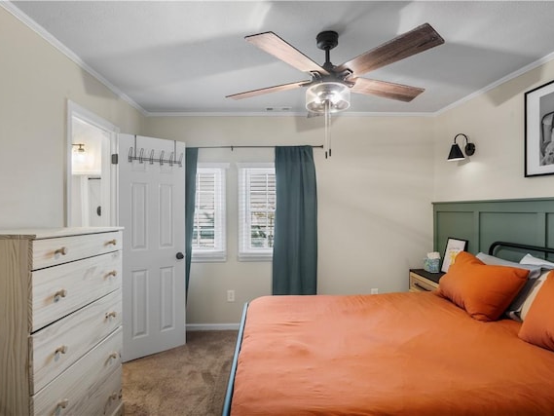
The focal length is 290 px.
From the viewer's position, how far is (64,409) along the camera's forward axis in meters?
1.52

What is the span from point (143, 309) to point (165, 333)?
0.36m

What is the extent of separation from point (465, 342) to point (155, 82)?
3158 millimetres

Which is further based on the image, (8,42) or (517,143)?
(517,143)

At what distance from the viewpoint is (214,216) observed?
369 cm

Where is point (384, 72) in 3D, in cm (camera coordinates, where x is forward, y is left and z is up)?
(260, -96, 121)

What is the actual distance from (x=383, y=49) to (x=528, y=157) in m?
1.86

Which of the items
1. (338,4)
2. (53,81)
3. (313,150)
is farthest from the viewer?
(313,150)

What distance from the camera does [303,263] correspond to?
3.58 metres

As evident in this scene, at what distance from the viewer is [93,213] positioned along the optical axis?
3797 mm

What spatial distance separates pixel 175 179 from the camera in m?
3.21

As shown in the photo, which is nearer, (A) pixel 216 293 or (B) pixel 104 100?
(B) pixel 104 100

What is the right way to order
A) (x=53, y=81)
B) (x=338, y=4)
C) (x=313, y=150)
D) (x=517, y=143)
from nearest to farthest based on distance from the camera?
(x=338, y=4), (x=53, y=81), (x=517, y=143), (x=313, y=150)

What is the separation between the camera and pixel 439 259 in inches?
133

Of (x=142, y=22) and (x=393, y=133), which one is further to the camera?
(x=393, y=133)

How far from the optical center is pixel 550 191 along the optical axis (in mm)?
2281

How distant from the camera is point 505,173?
2.69m

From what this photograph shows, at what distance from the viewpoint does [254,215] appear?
3.71 meters

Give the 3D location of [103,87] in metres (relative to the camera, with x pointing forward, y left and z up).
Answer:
(2.76, 1.60, 1.12)

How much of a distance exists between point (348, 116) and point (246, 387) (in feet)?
10.6

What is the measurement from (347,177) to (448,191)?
1.20 metres

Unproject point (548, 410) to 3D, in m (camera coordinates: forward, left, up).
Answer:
(1.13, -1.07, -0.80)

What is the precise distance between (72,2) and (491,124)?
3491mm
